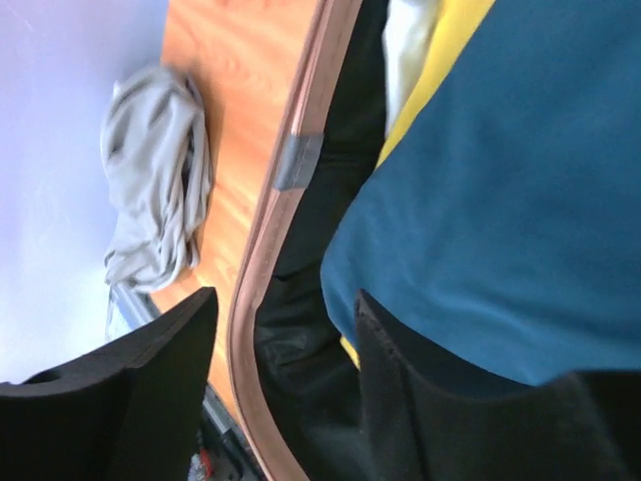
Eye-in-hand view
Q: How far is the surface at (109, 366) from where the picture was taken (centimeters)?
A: 7.5 cm
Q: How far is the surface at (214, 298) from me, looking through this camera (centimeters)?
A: 13.9 cm
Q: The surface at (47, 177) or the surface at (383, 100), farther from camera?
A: the surface at (47, 177)
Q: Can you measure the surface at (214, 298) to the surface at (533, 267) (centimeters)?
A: 12.4 cm
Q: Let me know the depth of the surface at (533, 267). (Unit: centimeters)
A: 17.4 cm
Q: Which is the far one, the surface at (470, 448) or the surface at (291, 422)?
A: the surface at (291, 422)
